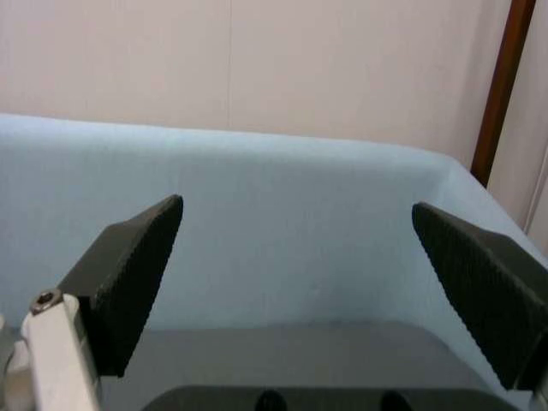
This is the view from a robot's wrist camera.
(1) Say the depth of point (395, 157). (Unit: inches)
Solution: 15.3 inches
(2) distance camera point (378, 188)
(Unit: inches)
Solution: 15.0 inches
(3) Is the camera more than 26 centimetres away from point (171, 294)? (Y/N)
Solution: Y
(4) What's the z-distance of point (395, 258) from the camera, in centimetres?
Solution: 40.5 centimetres
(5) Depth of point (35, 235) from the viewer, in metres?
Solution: 0.334 metres
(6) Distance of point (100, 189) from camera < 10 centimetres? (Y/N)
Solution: N
